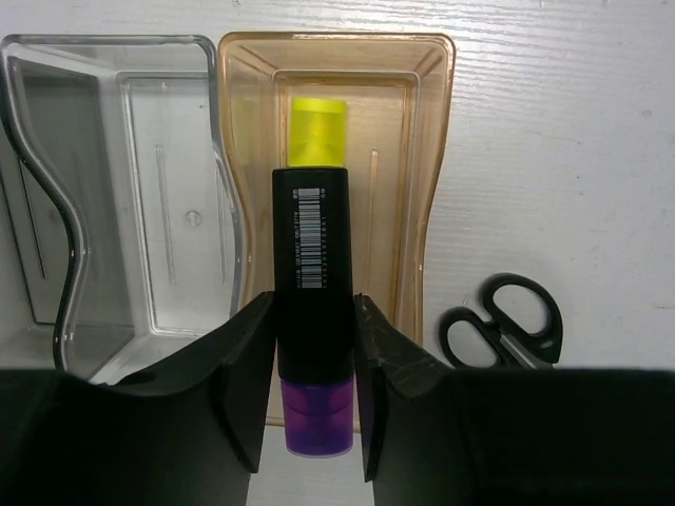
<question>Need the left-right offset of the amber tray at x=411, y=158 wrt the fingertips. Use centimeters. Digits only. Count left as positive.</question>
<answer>-4.6</answer>
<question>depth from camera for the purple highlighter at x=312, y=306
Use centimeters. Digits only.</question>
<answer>13.7</answer>
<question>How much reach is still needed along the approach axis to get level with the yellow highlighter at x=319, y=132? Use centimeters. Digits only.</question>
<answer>8.3</answer>
